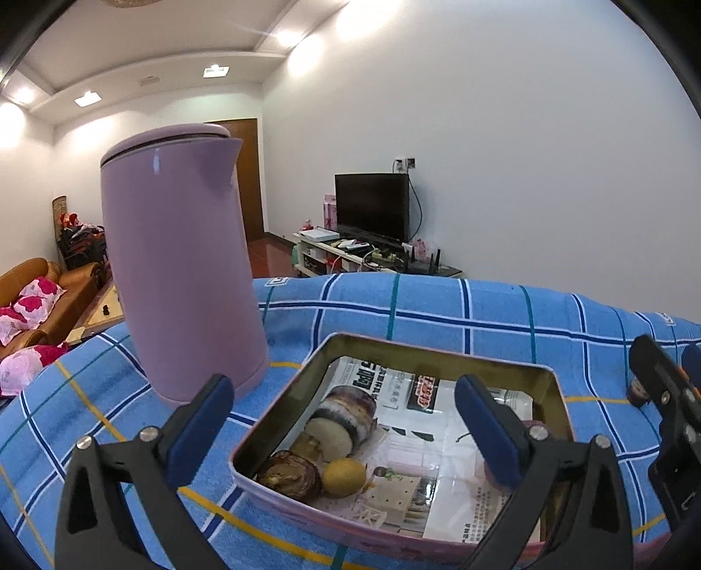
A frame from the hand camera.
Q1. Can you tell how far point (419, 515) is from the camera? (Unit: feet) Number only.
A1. 0.4

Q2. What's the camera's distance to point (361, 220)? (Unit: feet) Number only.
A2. 6.4

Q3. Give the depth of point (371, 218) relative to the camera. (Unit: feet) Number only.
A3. 6.0

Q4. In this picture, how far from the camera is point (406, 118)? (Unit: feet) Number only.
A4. 4.8

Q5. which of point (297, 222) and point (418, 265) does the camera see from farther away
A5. point (297, 222)

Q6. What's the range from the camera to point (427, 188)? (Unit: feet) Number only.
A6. 5.0

